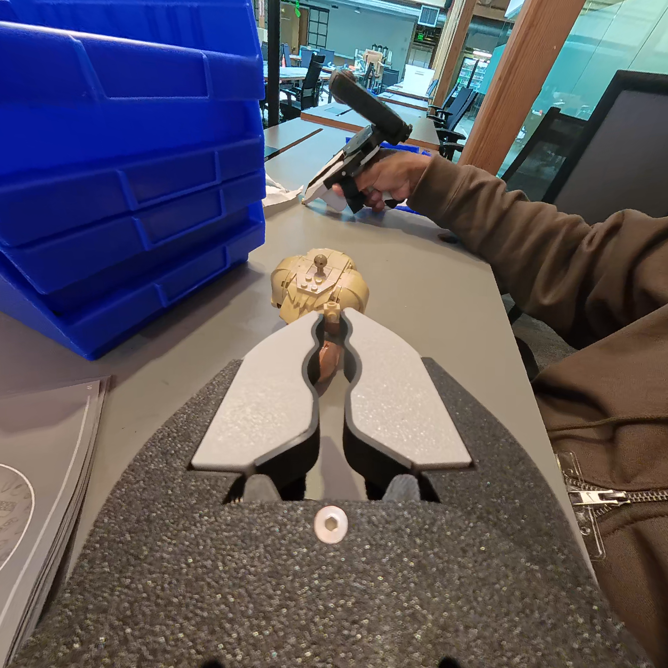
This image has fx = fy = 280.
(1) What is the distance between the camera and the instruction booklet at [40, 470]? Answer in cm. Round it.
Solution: The instruction booklet at [40, 470] sits 15 cm from the camera.
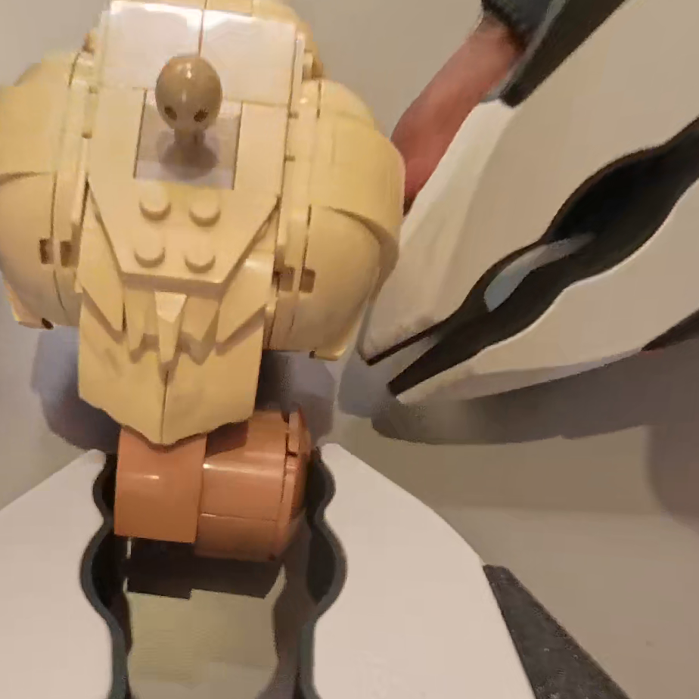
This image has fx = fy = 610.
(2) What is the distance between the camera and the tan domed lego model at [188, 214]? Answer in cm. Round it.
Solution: The tan domed lego model at [188, 214] sits 10 cm from the camera.
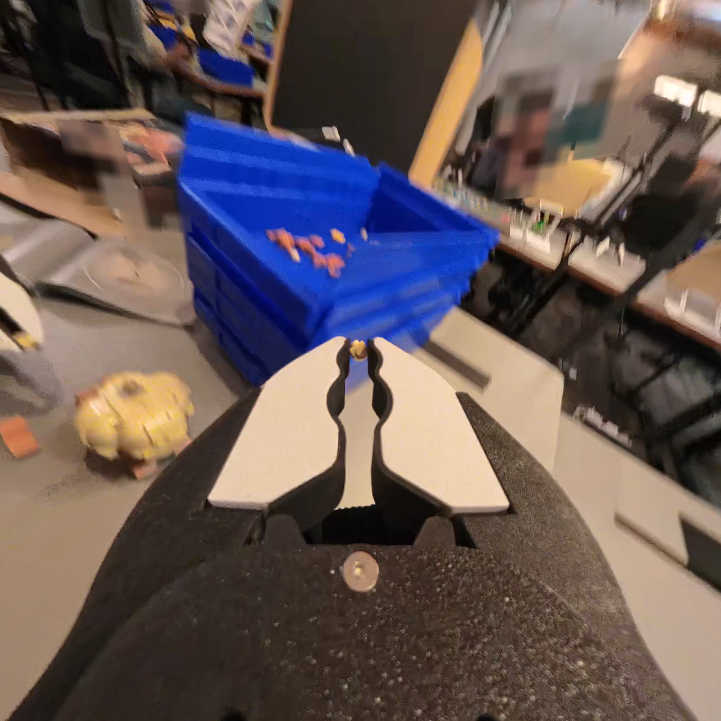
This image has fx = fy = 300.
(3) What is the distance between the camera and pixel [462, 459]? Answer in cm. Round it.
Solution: Pixel [462, 459] sits 7 cm from the camera.
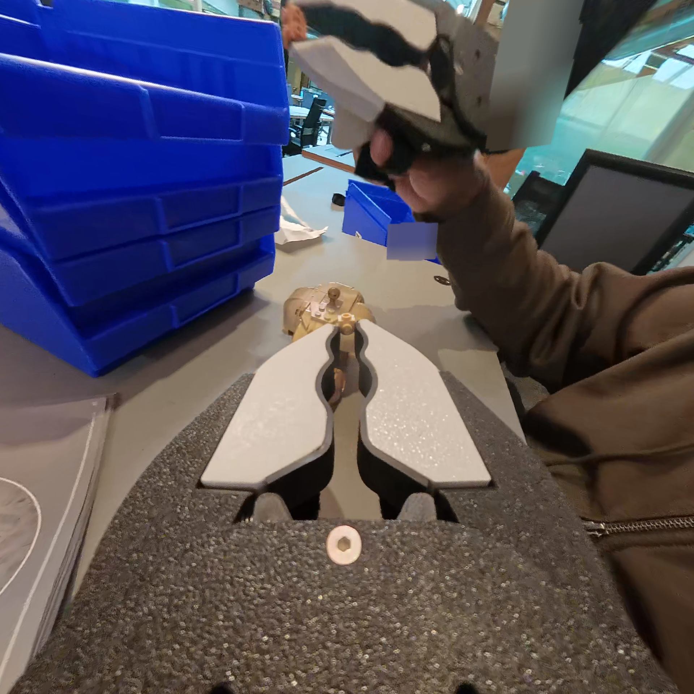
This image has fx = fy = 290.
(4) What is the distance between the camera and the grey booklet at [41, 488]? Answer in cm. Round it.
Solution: The grey booklet at [41, 488] sits 15 cm from the camera.
